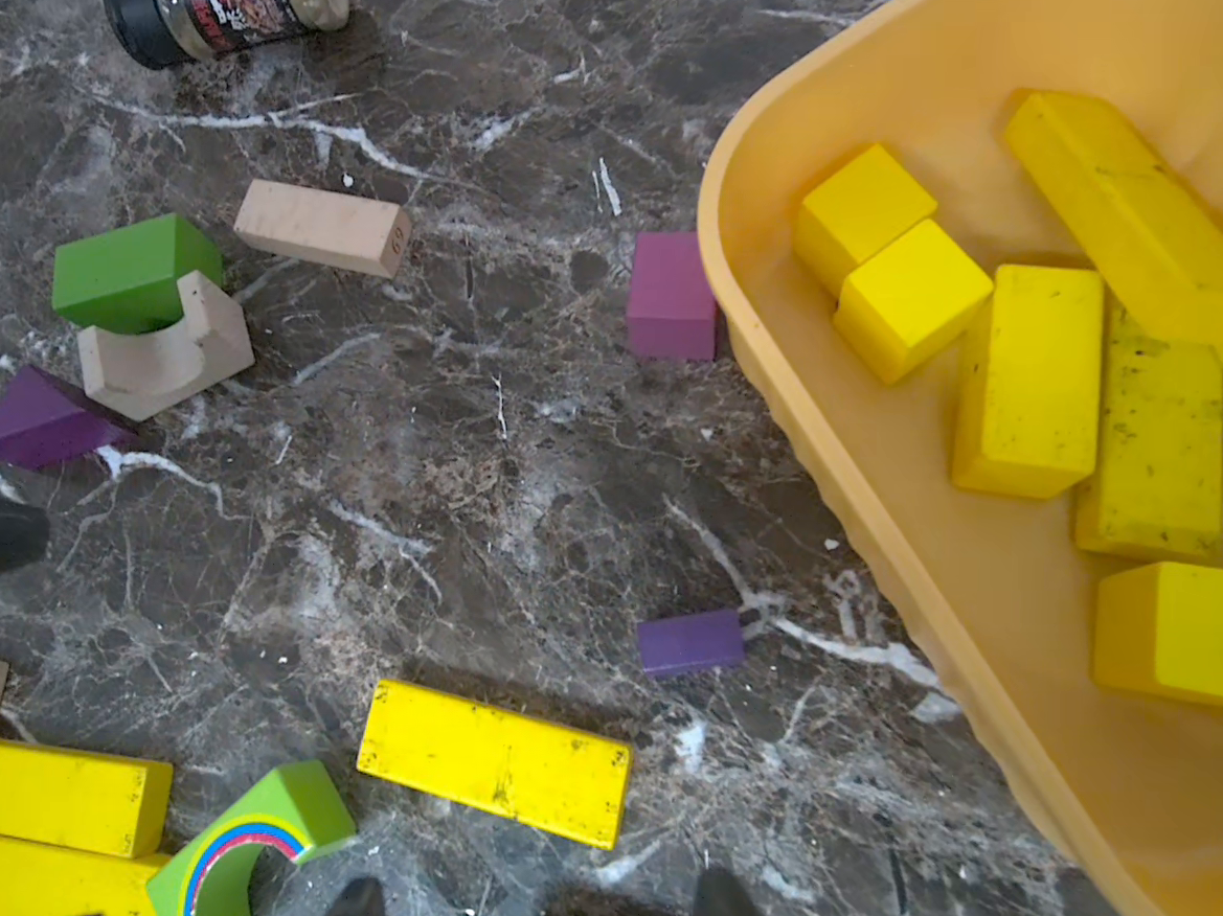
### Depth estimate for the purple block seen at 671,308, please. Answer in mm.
approximately 235mm

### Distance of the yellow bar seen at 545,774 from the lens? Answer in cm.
approximately 22.5cm

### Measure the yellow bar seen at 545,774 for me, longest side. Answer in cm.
approximately 8.9cm

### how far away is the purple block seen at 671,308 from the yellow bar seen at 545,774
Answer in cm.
approximately 14.7cm

